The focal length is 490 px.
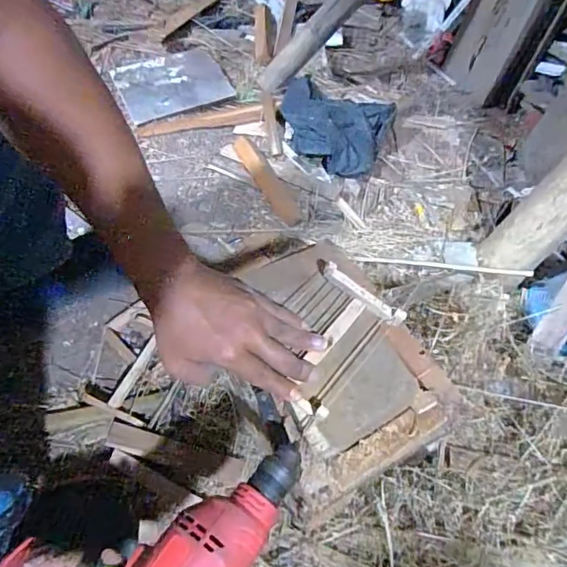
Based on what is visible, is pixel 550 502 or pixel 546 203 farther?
pixel 546 203

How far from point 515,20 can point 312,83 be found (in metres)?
0.47

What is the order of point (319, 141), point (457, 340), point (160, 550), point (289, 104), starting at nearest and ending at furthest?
point (160, 550) < point (457, 340) < point (319, 141) < point (289, 104)

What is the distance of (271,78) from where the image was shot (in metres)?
1.04

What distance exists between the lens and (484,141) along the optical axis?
1.04 m

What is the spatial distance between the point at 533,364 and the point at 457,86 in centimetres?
76.1

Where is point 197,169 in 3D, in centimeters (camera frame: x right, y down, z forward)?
(-16.8, -22.3, 93.7)

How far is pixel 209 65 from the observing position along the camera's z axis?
1123 mm

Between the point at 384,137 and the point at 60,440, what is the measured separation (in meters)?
0.79

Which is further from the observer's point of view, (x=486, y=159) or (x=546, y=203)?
(x=486, y=159)

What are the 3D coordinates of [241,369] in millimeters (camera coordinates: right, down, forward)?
(-37, 76, 432)

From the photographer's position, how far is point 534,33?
1044 millimetres

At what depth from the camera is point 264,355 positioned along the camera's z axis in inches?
16.91

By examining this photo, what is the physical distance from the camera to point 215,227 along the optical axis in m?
0.86

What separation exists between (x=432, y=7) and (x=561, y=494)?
1212 mm

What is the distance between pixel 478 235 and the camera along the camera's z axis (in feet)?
2.81

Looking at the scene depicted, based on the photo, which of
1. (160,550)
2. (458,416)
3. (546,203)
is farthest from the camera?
(546,203)

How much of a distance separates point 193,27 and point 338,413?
1.10 meters

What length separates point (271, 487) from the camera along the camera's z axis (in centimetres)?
40.9

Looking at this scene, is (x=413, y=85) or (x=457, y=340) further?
(x=413, y=85)

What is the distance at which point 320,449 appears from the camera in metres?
0.45

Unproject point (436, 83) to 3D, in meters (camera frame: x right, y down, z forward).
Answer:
(0.372, -0.487, 1.159)

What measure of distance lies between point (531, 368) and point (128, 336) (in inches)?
22.35
